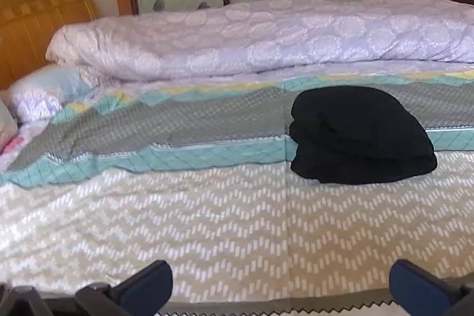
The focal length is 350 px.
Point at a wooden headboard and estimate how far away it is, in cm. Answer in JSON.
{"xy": [31, 22], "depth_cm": 109.8}
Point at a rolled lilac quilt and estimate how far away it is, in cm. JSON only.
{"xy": [300, 36], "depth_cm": 105.1}
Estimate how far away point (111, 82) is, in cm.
106.6
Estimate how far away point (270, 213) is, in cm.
45.6
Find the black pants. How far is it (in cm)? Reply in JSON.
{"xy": [358, 138], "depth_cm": 48.4}
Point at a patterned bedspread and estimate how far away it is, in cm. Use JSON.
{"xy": [231, 217], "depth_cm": 45.6}
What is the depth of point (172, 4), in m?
2.098
